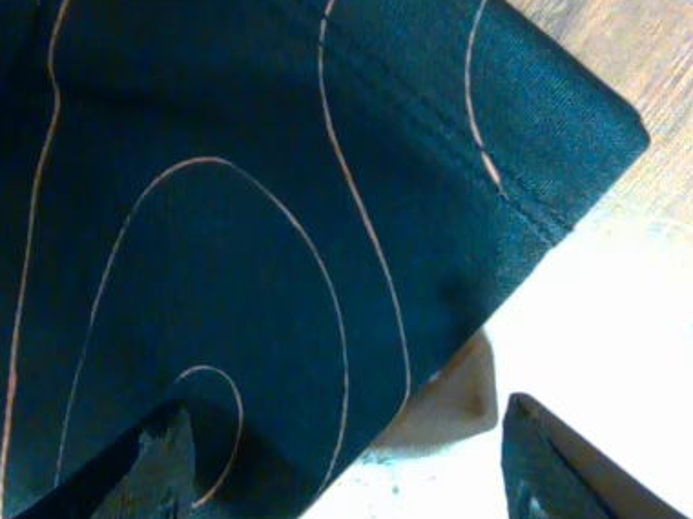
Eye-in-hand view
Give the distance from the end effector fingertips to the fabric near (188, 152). Estimated at 5.2cm.
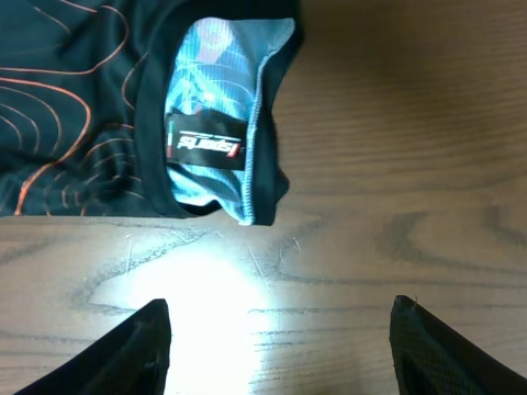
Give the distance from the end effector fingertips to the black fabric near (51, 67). Estimated at 22.8cm.
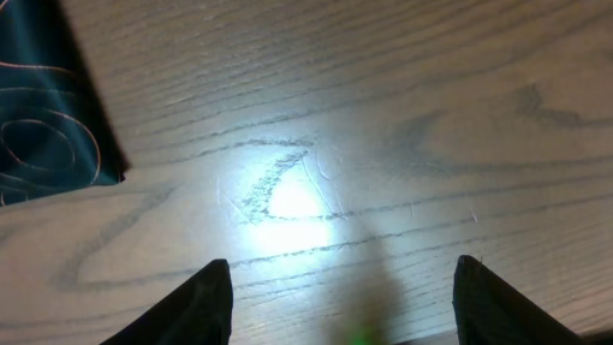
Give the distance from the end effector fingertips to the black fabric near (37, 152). Estimated at 21.6cm.
